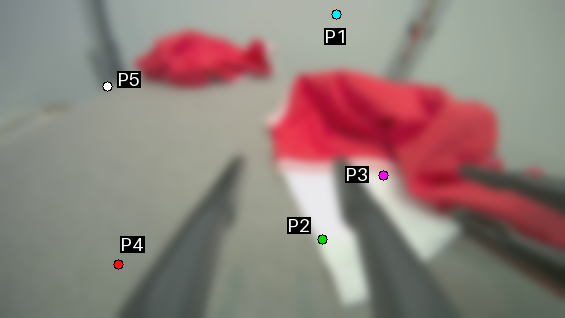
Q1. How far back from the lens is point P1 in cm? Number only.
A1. 60.3

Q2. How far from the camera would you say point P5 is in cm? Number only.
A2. 74.1

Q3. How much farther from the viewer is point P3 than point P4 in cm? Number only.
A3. 8.7

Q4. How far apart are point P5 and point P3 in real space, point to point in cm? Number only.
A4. 93.0

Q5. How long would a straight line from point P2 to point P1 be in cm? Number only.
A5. 64.1

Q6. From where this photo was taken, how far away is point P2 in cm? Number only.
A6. 18.0

